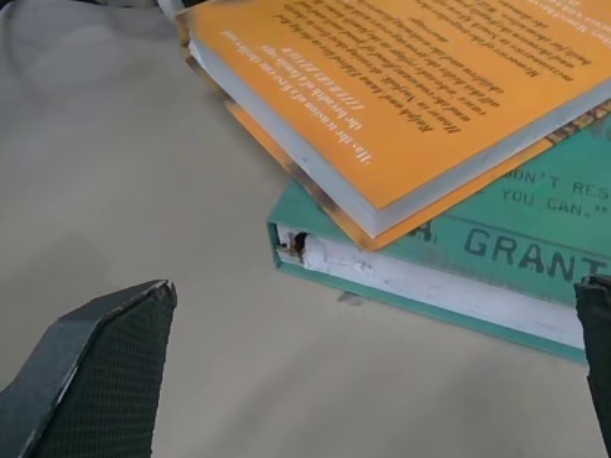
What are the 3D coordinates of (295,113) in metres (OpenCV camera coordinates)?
(-0.004, -0.046, 0.232)

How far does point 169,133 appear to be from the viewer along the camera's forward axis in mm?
315

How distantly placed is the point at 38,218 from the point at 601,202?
254mm

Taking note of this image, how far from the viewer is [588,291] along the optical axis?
0.301 ft

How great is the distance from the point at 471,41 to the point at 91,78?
225 mm

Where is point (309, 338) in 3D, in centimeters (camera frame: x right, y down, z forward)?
(0.2, 4.4, 23.1)

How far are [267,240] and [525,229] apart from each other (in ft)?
0.36

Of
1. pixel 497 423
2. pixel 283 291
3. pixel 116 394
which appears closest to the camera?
pixel 116 394

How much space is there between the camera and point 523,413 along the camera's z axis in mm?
204

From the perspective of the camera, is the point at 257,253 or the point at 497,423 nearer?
the point at 497,423

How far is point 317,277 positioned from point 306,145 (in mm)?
58

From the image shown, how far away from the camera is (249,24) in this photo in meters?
0.28

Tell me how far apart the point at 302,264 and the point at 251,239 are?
3.2cm

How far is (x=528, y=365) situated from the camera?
215 mm

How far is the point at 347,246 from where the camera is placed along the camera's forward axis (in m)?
0.23

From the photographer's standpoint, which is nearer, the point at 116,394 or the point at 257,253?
the point at 116,394

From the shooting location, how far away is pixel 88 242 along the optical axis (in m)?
0.27

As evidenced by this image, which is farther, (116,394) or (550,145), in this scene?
(550,145)

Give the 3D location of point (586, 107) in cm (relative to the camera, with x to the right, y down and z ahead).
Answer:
(12.3, -5.3, 24.9)

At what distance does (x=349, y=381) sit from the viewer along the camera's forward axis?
0.715ft

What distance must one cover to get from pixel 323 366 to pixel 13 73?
10.93 inches

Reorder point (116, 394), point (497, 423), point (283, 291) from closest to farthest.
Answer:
point (116, 394) → point (497, 423) → point (283, 291)

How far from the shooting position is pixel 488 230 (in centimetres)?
22.3
